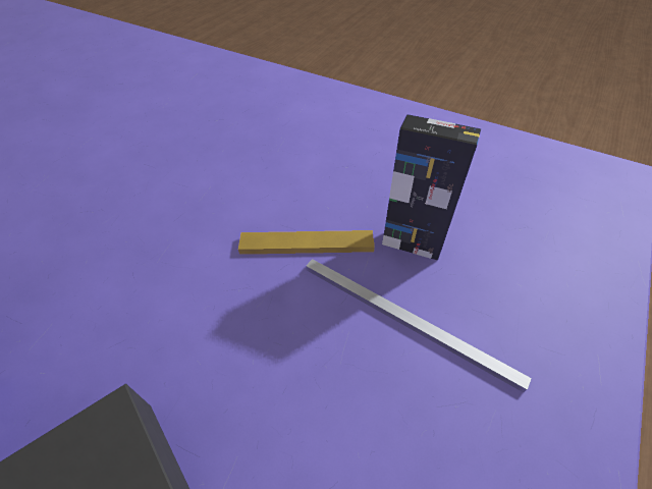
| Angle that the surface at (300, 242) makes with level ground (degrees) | 2 |
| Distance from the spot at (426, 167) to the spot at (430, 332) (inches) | 4.4 |
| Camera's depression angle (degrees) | 50 |
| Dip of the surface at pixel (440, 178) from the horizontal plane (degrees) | 90 |
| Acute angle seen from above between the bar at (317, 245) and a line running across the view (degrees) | 1 |
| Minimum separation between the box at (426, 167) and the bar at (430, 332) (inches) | 1.9 |
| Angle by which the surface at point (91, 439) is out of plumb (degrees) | 90 |
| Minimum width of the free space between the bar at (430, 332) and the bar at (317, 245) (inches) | 0.4 |
